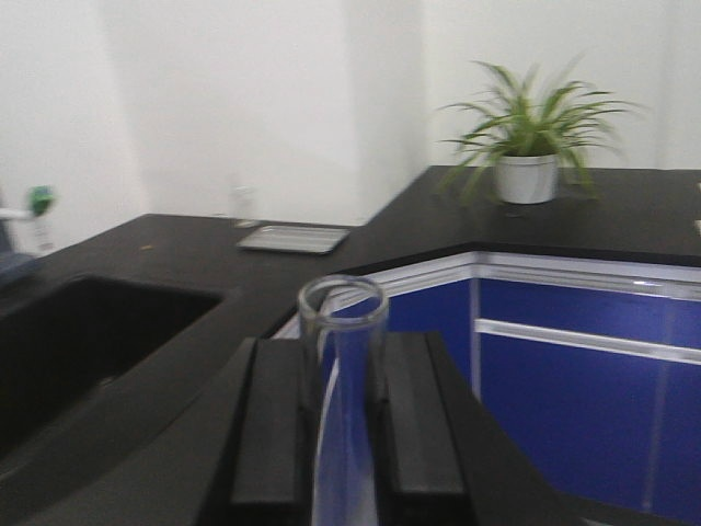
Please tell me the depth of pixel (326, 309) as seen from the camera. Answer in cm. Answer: Close to 11.1 cm.
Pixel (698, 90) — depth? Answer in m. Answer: Maybe 1.576 m.
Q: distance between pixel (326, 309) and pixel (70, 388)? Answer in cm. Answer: 126.1 cm or so.
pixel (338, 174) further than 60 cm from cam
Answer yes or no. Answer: yes
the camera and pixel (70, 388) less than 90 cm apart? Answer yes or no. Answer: no
